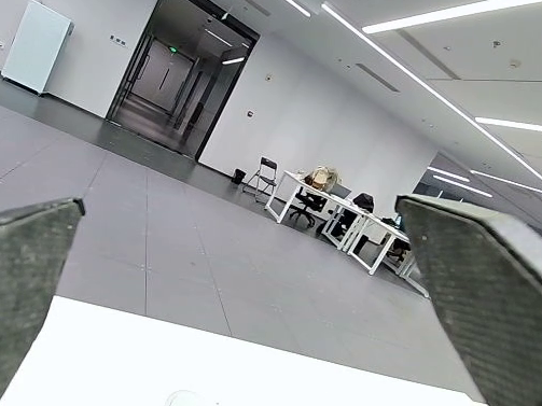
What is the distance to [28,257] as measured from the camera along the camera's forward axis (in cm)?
6.9

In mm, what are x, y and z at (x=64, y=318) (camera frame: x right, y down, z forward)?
(-236, 132, 368)

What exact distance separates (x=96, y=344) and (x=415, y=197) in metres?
0.389

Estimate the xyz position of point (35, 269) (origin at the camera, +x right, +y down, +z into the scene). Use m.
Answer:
(-0.053, 0.015, 0.072)

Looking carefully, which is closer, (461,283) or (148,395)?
(461,283)

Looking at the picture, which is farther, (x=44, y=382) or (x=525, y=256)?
(x=44, y=382)

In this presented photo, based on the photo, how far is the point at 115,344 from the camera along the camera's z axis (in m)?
0.373

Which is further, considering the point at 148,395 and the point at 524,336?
the point at 148,395

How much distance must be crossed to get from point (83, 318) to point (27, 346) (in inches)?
14.51

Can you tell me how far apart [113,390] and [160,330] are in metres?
0.107

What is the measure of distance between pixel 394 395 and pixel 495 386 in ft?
2.088

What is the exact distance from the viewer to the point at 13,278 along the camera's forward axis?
0.064 meters

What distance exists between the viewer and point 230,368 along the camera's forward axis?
1.424ft

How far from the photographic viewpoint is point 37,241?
0.072 metres

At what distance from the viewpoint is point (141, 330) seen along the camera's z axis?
1.352ft

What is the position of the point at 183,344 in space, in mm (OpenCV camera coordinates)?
(-115, 185, 429)

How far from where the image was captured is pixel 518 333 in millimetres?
57

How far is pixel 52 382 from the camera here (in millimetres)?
297

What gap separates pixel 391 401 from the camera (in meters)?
0.571

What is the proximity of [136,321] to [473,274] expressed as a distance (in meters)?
0.435
